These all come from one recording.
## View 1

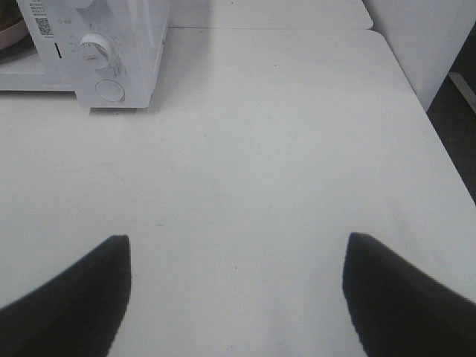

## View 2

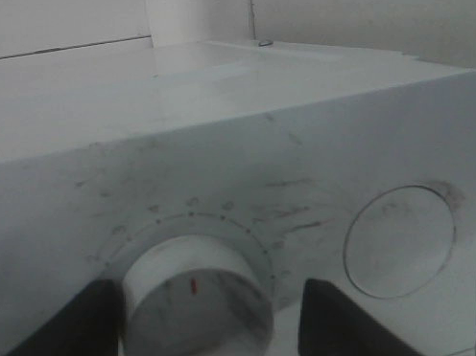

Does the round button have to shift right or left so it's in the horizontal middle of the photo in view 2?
left
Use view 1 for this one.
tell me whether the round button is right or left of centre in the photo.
left
